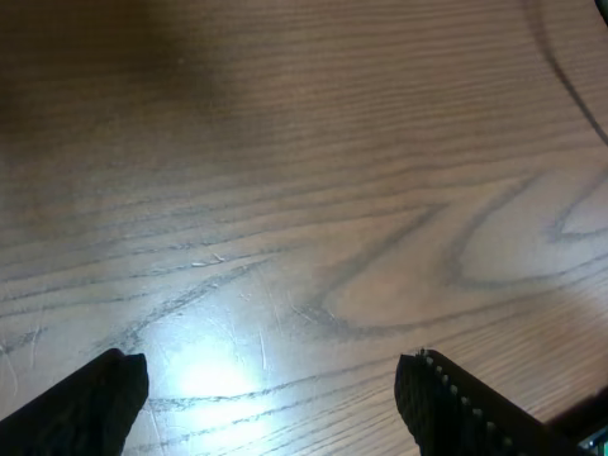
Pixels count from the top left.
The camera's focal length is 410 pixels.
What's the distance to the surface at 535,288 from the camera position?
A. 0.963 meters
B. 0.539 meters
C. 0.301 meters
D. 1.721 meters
C.

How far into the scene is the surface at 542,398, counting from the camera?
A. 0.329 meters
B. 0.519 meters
A.

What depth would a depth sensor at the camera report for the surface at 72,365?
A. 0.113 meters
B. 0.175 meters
B.

